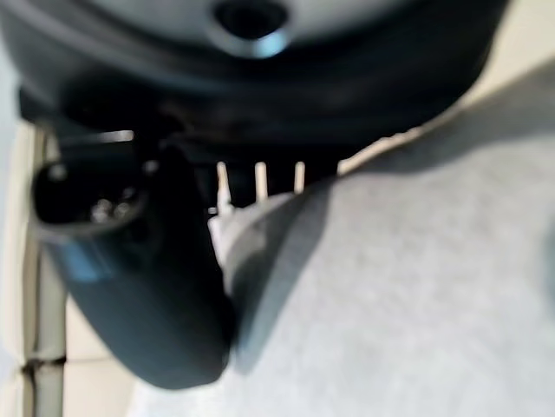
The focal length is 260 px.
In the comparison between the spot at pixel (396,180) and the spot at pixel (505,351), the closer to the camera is the spot at pixel (505,351).
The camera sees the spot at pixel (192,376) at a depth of 9 centimetres.
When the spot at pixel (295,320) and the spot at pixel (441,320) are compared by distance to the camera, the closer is the spot at pixel (441,320).
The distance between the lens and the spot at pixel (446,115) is 7 centimetres.
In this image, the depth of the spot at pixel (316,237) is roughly 9 centimetres.
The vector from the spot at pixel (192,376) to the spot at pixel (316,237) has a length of 6 centimetres.
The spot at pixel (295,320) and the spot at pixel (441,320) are 4 centimetres apart.
